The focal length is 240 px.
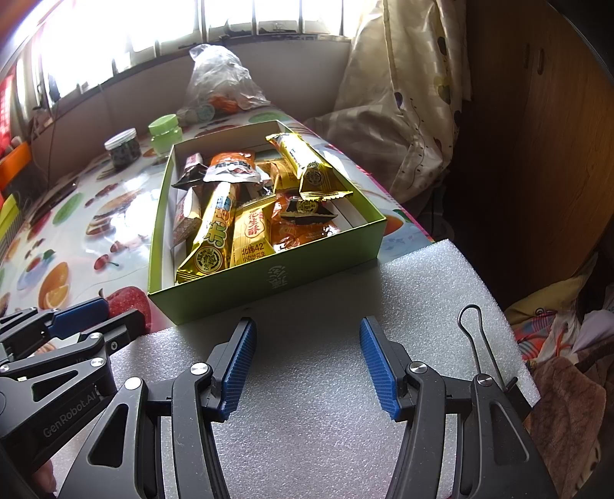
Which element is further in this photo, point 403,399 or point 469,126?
point 469,126

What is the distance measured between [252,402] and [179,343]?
5.6 centimetres

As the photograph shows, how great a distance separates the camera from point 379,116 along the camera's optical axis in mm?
510

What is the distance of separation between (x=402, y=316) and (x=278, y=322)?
71 mm

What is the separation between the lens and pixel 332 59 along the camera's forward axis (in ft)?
1.750

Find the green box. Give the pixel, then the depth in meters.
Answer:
[229, 294], 0.128 meters

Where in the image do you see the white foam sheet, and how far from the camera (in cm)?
[325,365], 11.2 cm

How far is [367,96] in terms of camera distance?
57.4 cm

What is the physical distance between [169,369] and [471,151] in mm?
822

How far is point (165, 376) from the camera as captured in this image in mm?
105

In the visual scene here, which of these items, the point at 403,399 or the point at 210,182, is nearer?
the point at 403,399

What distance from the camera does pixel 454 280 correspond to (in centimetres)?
13.8

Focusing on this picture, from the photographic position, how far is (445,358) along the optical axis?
0.107 meters

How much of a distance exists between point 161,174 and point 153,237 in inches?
7.90

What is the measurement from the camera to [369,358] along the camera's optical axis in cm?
9.7

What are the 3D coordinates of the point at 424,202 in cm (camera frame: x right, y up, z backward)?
(34.4, 17.2, -61.0)

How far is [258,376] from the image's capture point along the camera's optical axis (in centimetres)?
10.9

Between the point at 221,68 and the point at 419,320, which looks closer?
the point at 419,320

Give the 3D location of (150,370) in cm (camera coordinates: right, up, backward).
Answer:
(-9.2, -6.5, -10.6)
